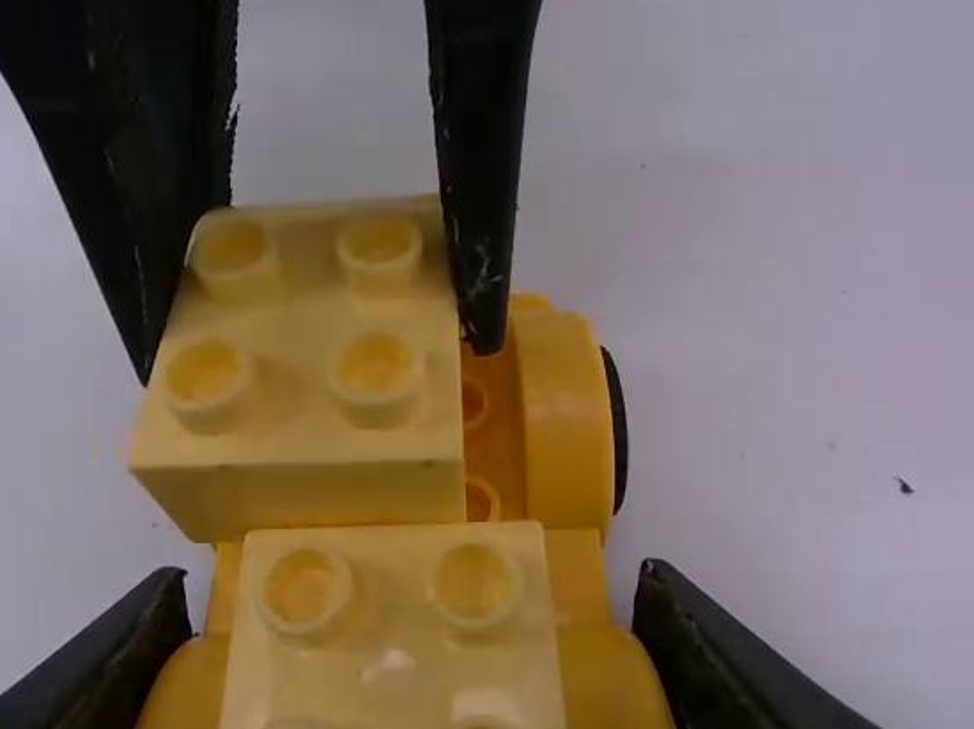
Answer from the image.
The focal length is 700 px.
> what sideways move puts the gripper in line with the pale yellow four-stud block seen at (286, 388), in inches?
0.5 inches left
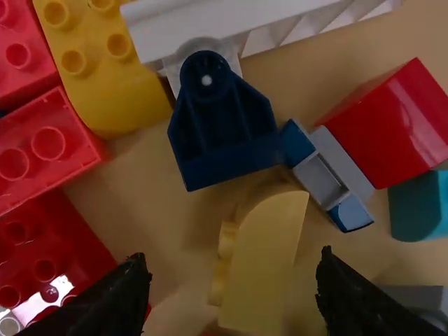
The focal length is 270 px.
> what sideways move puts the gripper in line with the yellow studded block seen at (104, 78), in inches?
1.7 inches left
